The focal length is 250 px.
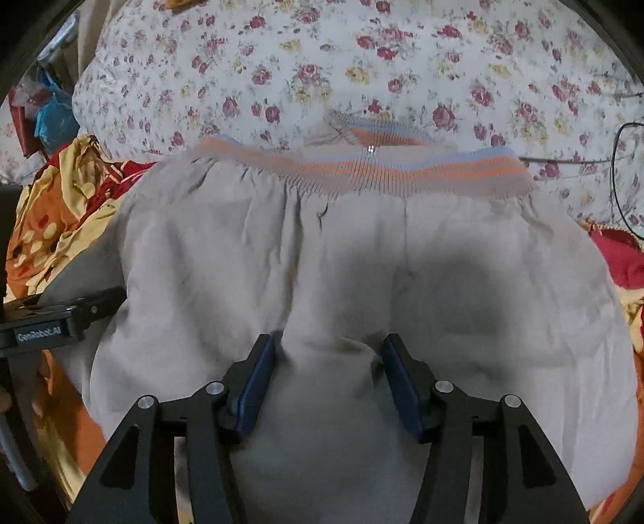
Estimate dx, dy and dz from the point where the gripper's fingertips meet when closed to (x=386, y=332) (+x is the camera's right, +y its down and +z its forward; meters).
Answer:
(0.028, -0.010, -0.016)

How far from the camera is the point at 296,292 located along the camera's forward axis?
0.125 m

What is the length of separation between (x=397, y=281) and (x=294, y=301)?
0.055 m

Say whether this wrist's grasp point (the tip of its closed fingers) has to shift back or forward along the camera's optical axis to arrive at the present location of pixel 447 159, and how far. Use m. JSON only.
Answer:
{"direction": "forward", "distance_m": 0.048}

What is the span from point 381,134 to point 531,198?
0.154 metres

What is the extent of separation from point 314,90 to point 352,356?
10.77 inches

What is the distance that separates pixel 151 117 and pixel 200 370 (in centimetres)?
44.1

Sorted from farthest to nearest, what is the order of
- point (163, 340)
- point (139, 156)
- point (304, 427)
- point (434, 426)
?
point (139, 156) → point (163, 340) → point (304, 427) → point (434, 426)

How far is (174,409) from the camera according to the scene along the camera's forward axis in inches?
2.48

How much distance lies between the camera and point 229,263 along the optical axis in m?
0.132

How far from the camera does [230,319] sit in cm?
11.8

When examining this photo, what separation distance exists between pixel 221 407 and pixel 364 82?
0.979 ft

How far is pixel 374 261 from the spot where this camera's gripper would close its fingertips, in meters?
0.051

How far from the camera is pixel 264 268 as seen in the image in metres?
0.132

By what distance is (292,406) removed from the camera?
0.290 feet

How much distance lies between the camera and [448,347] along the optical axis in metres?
0.105

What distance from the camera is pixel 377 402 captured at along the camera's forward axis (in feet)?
0.298

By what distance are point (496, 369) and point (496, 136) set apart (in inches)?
9.58

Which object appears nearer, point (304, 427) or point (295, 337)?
point (304, 427)

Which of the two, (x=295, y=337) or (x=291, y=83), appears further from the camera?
(x=291, y=83)

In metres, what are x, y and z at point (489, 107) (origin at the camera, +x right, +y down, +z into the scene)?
(0.178, -0.185, 0.179)

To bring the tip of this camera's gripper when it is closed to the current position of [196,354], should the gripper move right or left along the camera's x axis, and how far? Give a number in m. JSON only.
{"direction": "left", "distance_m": 0.063}

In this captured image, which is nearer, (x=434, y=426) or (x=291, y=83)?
(x=434, y=426)

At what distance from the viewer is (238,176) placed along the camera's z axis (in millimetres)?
175

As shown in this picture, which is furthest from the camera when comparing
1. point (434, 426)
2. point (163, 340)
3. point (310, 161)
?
point (310, 161)

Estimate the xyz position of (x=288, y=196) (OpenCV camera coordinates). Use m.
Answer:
(-0.027, -0.056, 0.166)

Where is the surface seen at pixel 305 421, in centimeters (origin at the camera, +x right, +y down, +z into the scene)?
(-0.8, 5.6, 8.5)
